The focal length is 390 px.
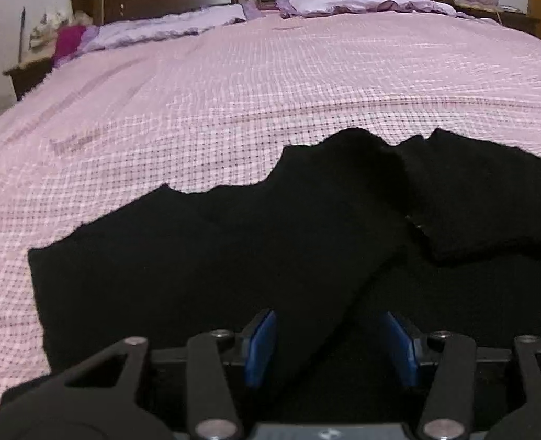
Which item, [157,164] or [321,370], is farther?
[157,164]

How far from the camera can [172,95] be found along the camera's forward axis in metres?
0.599

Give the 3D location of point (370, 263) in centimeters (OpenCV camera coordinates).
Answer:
(5.7, 2.5, 21.9)

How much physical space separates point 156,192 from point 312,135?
0.155m

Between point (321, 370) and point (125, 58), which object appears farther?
point (125, 58)

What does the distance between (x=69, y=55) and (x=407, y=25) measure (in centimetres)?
131.7

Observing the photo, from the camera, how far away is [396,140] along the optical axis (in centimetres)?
34.7

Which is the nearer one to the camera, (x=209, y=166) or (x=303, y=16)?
(x=209, y=166)

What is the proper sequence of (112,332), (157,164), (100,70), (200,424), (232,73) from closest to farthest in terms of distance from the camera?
(200,424) → (112,332) → (157,164) → (232,73) → (100,70)

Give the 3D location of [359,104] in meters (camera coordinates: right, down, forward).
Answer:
(0.097, -0.130, 0.416)

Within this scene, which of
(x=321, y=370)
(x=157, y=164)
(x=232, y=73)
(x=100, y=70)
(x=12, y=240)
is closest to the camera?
(x=321, y=370)

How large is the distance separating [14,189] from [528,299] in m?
0.494

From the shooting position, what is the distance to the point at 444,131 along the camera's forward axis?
33.6 cm

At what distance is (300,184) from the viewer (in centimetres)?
28.6

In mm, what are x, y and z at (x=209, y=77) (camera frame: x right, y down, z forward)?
(-116, -252, 663)

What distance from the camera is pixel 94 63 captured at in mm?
1020

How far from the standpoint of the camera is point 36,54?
1.501 meters

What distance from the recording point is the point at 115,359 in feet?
0.302

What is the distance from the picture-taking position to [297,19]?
1.199m

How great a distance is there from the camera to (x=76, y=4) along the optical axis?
5.496 feet

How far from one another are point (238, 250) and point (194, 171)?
0.427ft

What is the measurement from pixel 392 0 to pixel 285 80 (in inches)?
40.51

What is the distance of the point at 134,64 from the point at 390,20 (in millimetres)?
786
